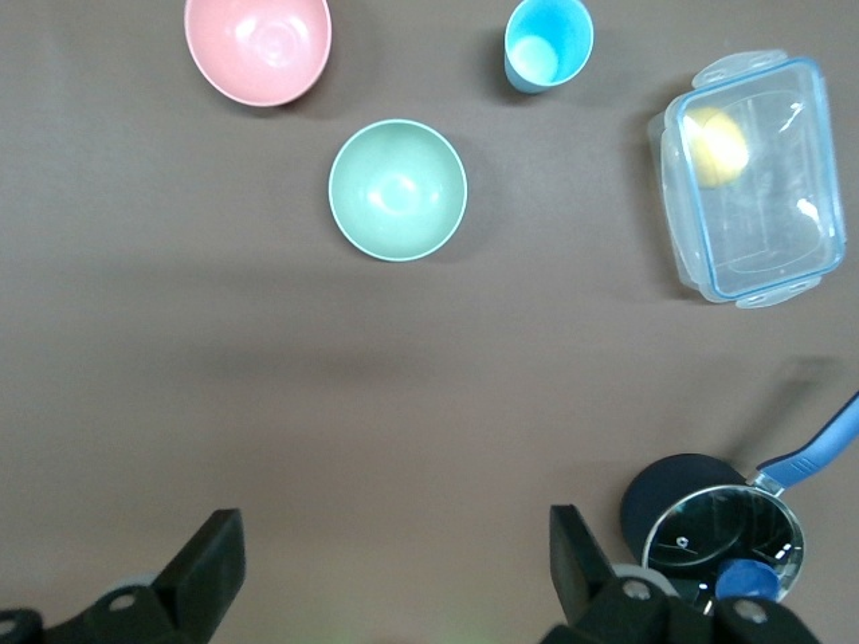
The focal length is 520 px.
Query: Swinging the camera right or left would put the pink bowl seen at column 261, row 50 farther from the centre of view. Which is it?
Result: Right
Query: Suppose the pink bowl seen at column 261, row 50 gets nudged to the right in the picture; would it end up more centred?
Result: Yes
